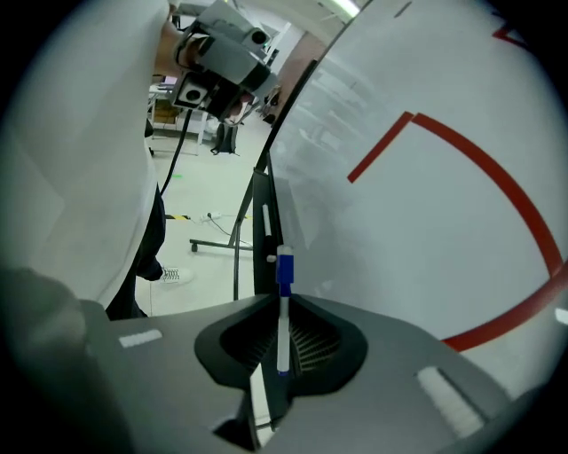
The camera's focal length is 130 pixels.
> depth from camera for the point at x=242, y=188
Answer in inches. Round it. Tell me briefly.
The point at x=242, y=188 appears at a camera distance of 61 in.
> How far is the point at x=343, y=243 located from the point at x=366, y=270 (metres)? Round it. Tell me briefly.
The point at x=343, y=243 and the point at x=366, y=270 are 0.03 m apart.
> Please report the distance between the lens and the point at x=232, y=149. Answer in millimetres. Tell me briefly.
The range from the camera to the point at x=232, y=149 is 1831 mm.
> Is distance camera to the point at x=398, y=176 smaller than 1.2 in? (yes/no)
No.
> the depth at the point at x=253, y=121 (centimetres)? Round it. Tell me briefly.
The distance between the lens and the point at x=253, y=121 is 312 cm.
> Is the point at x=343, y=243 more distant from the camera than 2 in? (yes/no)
Yes.
